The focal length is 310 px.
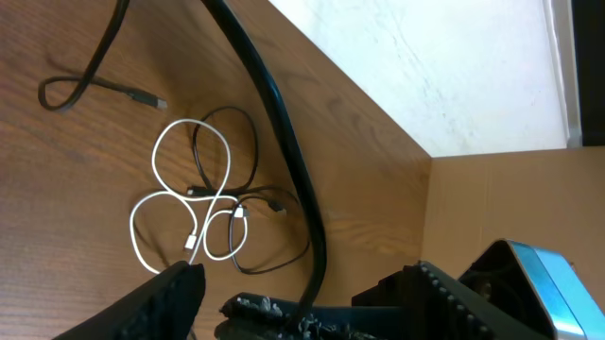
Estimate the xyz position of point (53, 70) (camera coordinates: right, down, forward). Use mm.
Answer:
(-253, -101, 306)

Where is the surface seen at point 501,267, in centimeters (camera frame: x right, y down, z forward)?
(7.6, 3.8, 11.7)

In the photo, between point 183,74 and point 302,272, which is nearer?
point 183,74

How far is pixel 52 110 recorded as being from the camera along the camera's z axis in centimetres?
30.4

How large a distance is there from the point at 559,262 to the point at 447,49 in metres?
0.53

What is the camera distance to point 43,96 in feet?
0.98

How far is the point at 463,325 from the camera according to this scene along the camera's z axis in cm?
6.7

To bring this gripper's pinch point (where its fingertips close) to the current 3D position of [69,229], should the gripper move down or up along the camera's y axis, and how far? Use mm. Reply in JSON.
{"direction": "down", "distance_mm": 28}

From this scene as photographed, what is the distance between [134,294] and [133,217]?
332mm

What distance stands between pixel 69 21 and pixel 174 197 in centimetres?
22.0

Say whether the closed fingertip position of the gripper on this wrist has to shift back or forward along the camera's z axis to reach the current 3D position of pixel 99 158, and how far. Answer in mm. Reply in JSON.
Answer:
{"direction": "forward", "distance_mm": 239}

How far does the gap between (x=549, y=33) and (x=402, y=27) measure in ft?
0.74

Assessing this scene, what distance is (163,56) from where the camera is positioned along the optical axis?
0.39 meters

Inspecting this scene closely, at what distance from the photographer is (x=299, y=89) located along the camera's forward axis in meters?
0.57

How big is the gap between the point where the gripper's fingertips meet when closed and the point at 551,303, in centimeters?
8.2

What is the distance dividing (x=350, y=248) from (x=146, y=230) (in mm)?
437

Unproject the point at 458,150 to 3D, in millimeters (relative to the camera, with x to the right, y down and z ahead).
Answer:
(478, -61, 947)

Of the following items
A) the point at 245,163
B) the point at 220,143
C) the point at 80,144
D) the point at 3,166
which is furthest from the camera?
the point at 245,163

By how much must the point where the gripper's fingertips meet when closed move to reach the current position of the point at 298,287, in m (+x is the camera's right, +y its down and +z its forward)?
(-0.011, 0.180, 0.464)

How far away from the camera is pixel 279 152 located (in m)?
0.53

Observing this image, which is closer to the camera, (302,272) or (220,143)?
(220,143)

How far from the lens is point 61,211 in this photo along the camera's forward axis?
309 millimetres

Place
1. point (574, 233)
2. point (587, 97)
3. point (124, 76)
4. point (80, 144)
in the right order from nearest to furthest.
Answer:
1. point (80, 144)
2. point (124, 76)
3. point (587, 97)
4. point (574, 233)

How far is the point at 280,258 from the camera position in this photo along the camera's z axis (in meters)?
0.53

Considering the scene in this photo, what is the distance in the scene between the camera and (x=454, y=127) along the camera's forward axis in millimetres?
824

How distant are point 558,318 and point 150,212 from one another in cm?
38.4

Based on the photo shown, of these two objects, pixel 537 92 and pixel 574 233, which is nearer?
pixel 537 92
